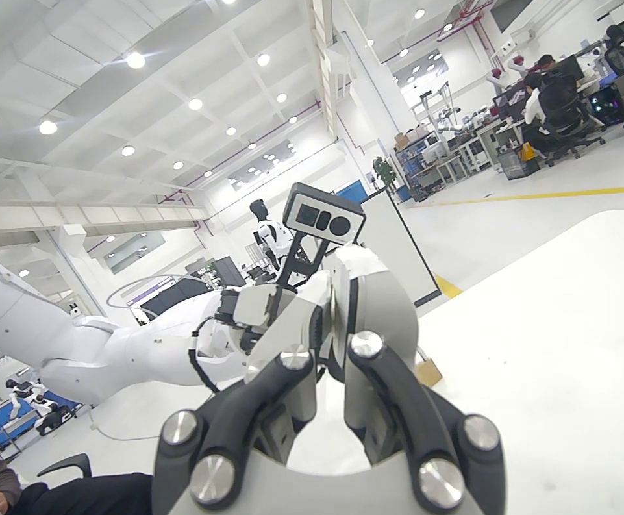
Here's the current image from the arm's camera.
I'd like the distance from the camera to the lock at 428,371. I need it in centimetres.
Estimated at 39 cm.
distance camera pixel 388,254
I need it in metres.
Estimated at 2.31 m.
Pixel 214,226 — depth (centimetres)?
Somewhere near 706 cm.
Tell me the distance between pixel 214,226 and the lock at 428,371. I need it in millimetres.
About 7119 mm.
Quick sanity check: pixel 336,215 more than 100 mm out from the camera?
yes
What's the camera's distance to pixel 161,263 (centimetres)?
That's 652 cm.
